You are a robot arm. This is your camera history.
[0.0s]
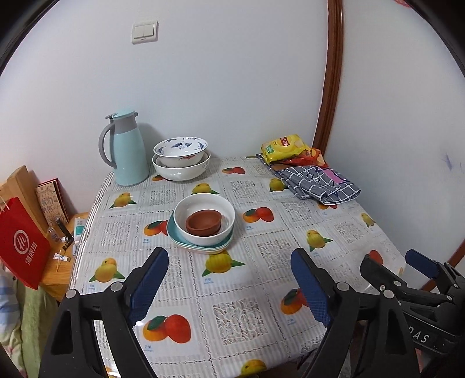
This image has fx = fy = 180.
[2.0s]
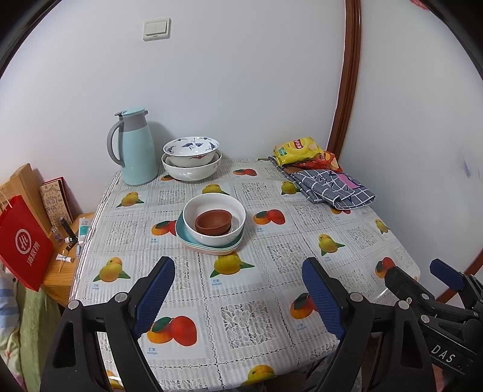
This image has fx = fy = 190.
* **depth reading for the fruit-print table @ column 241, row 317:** 271 mm.
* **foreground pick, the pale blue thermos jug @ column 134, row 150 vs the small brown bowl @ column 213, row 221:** The small brown bowl.
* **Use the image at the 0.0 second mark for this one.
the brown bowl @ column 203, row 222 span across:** 72 mm.
